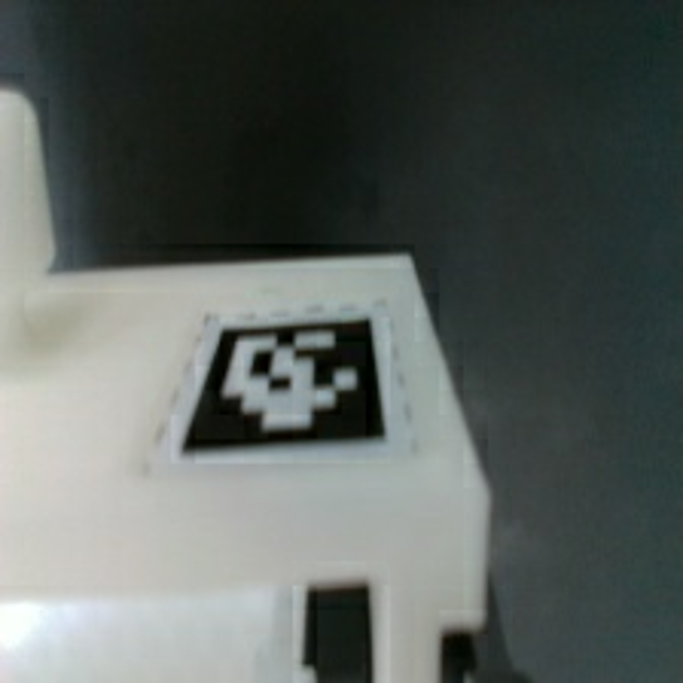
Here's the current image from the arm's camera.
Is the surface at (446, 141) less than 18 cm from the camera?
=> Yes.
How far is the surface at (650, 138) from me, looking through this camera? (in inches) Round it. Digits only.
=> 5
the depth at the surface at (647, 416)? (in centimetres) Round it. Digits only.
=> 14
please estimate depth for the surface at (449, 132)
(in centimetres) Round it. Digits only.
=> 12
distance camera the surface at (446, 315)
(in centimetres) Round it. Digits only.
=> 13
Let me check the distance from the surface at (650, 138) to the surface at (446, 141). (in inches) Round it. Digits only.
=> 2
